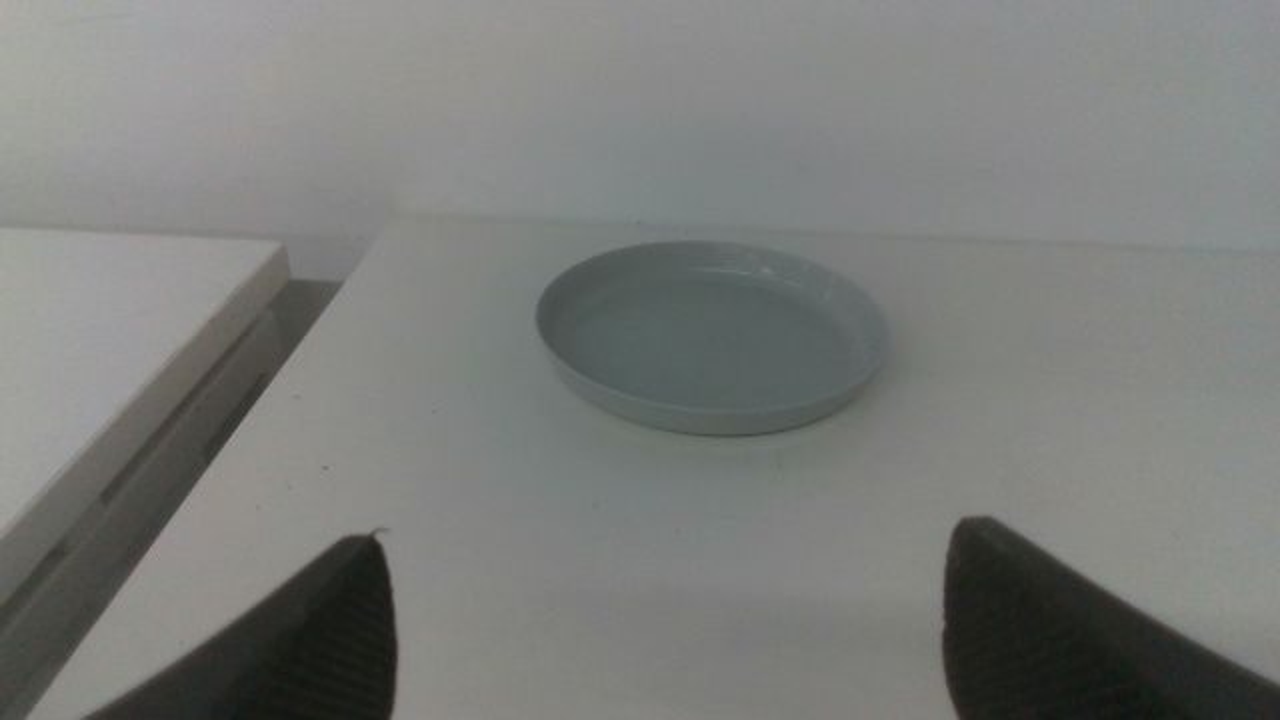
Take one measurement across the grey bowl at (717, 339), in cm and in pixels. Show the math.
Real size ≈ 17.6 cm
Opposite edges: (543, 339), (887, 339)
Apparent size = 887 - 543 = 344 px
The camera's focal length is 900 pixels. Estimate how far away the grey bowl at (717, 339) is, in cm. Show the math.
Depth = focal length · real size / apparent size = 900 · 17.6 / 344 = 46.0 cm
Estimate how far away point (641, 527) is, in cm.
35.9
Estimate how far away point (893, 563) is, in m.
0.345
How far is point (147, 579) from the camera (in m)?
0.328
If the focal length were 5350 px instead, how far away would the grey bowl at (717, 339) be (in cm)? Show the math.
Depth = focal length · real size / apparent size = 5350 · 17.6 / 344 = 273.7 cm
